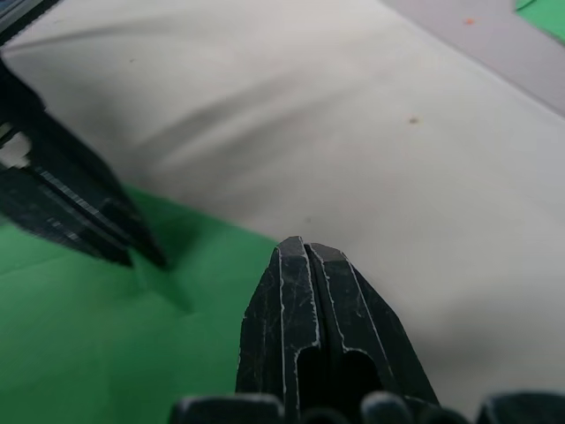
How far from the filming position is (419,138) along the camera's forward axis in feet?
0.48

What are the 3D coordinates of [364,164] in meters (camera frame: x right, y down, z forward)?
(0.033, -0.018, 0.141)

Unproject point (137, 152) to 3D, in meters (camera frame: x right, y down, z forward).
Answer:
(-0.063, -0.025, 0.149)

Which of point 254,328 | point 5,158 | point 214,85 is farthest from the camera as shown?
point 214,85

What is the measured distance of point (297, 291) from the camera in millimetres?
67

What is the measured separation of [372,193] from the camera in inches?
5.24

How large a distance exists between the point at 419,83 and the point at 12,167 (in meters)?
0.17

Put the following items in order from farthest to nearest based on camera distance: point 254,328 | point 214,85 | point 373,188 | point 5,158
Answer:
point 214,85
point 373,188
point 5,158
point 254,328

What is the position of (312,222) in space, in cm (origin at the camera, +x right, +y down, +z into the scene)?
(1.1, 0.5, 12.7)

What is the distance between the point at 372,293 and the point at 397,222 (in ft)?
0.20

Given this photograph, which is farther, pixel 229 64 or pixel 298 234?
pixel 229 64

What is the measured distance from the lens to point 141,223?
106mm

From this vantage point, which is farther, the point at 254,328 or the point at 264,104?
the point at 264,104

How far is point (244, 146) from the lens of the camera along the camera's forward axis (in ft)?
0.49

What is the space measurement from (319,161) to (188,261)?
65 mm

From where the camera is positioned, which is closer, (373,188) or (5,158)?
(5,158)

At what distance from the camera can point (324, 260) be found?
0.08 m

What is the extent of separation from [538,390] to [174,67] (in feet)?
0.65

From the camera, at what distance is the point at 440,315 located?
0.355ft

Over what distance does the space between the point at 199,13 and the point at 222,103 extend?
3.21 inches

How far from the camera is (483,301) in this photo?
0.362 ft

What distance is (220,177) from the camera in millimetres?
139
